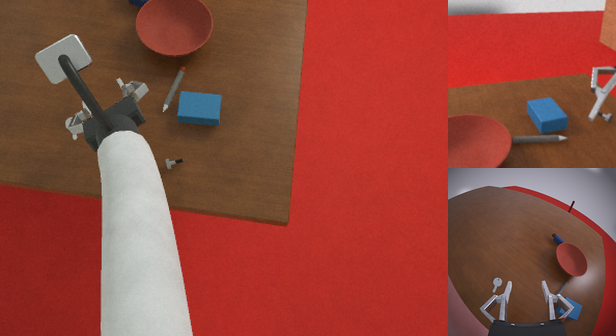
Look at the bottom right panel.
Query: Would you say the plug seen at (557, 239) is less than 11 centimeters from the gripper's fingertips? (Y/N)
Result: N.
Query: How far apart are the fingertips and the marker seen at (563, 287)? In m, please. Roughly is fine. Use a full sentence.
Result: The gap between the jaw tips and the marker seen at (563, 287) is about 0.15 meters.
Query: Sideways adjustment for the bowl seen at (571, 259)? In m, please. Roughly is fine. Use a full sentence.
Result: The side offset from the fingertips to the bowl seen at (571, 259) works out to 0.20 meters to the right.
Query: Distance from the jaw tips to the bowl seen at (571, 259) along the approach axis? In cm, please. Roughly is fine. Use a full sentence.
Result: Ignoring sideways offset, the bowl seen at (571, 259) is ahead of the fingertips along the tool axis by 16 centimeters.
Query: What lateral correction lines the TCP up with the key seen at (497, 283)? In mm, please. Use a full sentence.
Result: For the fingers to line up with the key seen at (497, 283), the hand should shift 86 millimeters to the left.
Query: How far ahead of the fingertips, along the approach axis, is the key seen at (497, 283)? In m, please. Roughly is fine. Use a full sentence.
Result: Measured along the approach axis, the fingertips are short of the key seen at (497, 283) by 0.05 meters.
